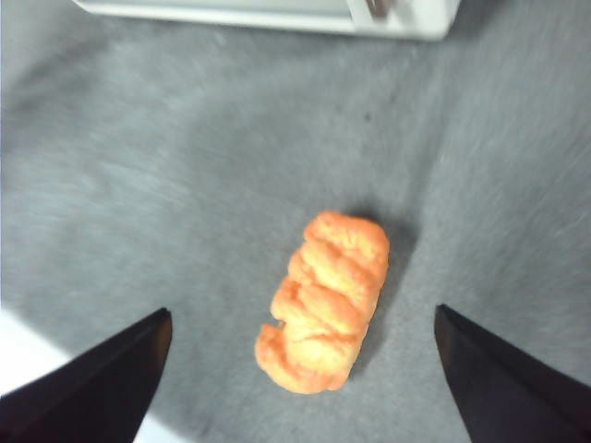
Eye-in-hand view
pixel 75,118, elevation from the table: 0 millimetres
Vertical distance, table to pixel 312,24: 28 millimetres
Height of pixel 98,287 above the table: 0 millimetres
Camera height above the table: 266 millimetres
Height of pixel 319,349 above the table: 40 millimetres
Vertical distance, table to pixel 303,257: 35 millimetres
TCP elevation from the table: 147 millimetres
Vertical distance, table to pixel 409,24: 38 millimetres
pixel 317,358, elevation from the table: 40 millimetres
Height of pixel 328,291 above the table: 40 millimetres
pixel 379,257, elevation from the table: 32 millimetres
